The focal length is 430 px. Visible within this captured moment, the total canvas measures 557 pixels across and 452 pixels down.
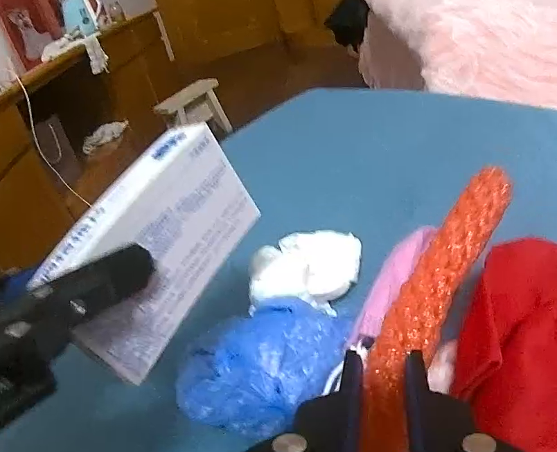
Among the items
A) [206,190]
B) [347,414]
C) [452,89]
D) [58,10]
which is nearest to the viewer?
[347,414]

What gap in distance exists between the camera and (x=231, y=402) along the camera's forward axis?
0.189m

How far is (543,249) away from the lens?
7.32 inches

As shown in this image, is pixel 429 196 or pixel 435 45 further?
pixel 435 45

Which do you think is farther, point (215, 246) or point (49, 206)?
point (49, 206)

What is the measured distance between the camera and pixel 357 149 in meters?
0.415

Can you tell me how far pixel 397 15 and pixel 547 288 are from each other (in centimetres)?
81.4

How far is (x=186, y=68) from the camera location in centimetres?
363.6

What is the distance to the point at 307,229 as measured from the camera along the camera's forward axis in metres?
0.334

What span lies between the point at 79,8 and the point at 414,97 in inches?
64.83

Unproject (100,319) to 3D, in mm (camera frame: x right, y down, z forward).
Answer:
(-70, 33, 151)

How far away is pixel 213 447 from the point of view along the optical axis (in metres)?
0.208

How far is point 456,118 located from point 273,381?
349 mm

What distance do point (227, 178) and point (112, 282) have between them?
7.2 cm

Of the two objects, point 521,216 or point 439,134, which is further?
point 439,134

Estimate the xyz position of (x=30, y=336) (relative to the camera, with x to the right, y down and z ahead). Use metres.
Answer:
(-0.065, 0.025, 0.092)

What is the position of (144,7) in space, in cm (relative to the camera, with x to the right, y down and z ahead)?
(-125.4, -186.3, 320.9)

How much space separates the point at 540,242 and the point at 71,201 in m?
1.395

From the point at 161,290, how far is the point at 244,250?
171 millimetres

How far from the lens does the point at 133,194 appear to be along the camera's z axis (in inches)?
6.34

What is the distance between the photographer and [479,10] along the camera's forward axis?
605 mm

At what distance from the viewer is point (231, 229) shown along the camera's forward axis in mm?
192

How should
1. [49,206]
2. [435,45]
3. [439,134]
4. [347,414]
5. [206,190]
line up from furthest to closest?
[49,206], [435,45], [439,134], [206,190], [347,414]
